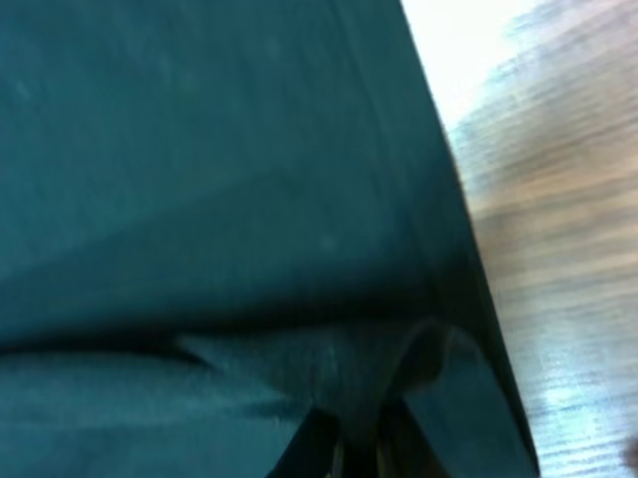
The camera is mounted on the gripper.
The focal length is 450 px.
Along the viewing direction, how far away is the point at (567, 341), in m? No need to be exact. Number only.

0.13

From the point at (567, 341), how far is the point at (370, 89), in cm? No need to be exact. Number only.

10

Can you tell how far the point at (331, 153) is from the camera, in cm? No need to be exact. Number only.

14

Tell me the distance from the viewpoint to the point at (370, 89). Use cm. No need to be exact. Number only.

13

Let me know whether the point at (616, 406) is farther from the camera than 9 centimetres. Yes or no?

yes

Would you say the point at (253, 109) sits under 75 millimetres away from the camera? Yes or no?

no

